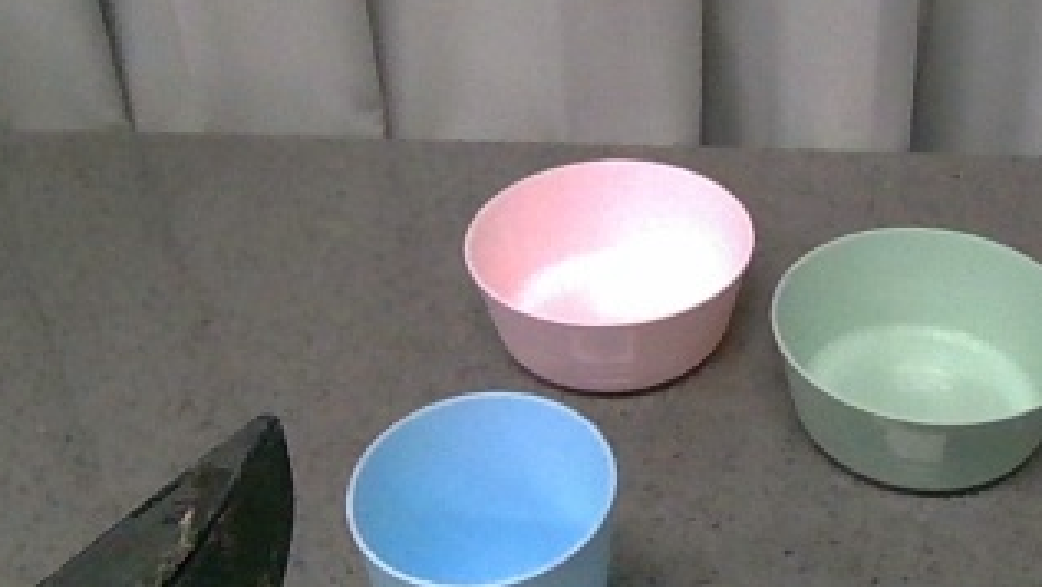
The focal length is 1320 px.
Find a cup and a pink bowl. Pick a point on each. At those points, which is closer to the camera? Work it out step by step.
Cup: at (479, 506), depth ≈ 41.4 cm
Pink bowl: at (611, 258), depth ≈ 60.0 cm
Comparison: 41.4 < 60.0
Closer to the camera: cup
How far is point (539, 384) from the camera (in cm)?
53.8
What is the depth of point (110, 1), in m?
0.70
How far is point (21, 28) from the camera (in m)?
0.68
